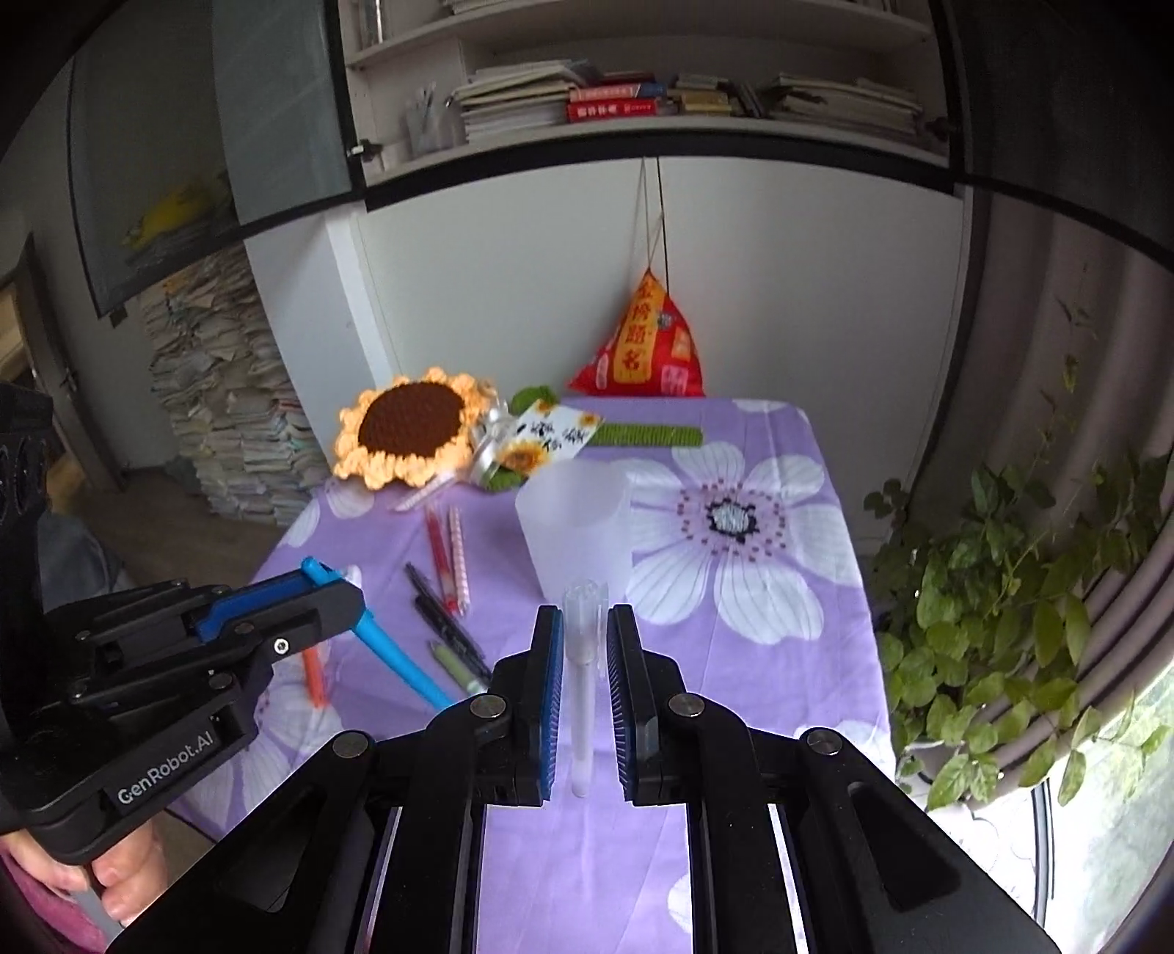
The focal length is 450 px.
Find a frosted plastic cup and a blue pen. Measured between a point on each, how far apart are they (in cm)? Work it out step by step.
Frosted plastic cup: at (572, 508), depth ≈ 31.3 cm
Blue pen: at (368, 630), depth ≈ 15.0 cm
Difference across the image ≈ 8.5 cm
Depth difference = 31.3 - 15.0 = 16.3 cm
Straight-line distance = sqrt(difference across the image^2 + depth difference^2) = sqrt(8.5^2 + 16.3^2) = 18.4 cm
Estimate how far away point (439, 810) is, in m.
0.050
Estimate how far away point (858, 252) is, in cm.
53.0
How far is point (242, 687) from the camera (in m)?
0.081
